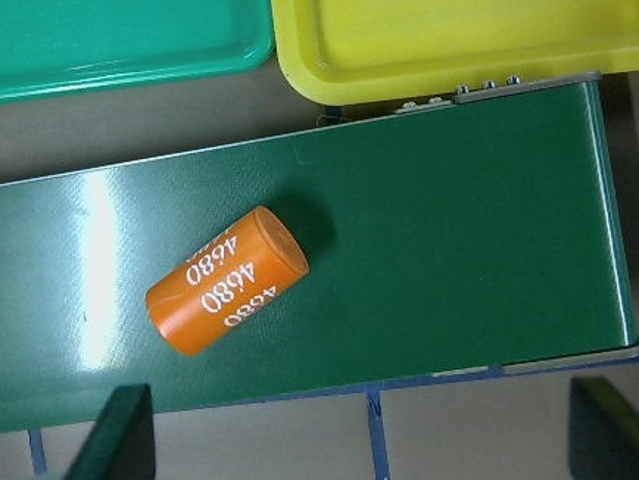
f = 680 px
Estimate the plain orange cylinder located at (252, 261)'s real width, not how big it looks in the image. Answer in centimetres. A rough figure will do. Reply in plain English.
A grasp on the plain orange cylinder located at (252, 261) requires a jaw opening of about 4 cm.
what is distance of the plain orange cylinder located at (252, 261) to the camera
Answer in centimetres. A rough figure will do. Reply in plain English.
The depth at the plain orange cylinder located at (252, 261) is 36 cm.
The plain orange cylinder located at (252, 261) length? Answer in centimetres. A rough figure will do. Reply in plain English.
Taking its longest dimension, the plain orange cylinder located at (252, 261) measures about 9 cm.
